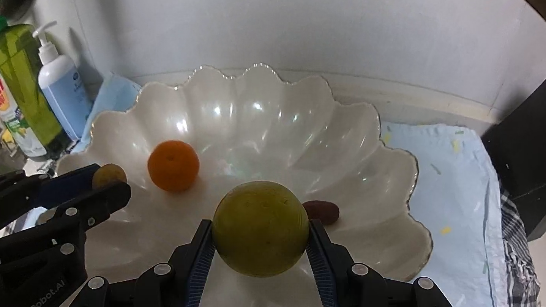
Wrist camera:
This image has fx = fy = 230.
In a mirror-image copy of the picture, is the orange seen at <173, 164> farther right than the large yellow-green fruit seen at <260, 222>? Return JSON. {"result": "yes"}
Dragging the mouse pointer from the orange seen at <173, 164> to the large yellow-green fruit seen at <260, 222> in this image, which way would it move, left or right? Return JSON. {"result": "right"}
